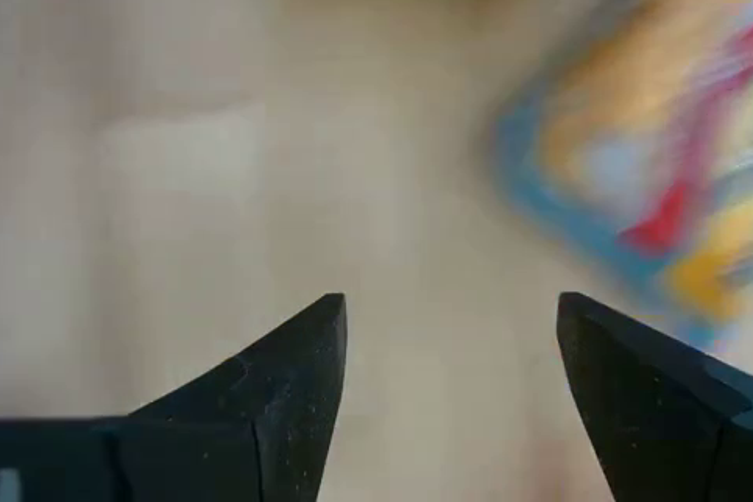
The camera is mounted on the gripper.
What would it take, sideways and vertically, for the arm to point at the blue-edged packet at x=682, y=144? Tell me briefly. Translate 0.098m right and 0.015m up.
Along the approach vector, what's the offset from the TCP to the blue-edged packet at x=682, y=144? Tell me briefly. It's 0.106m.
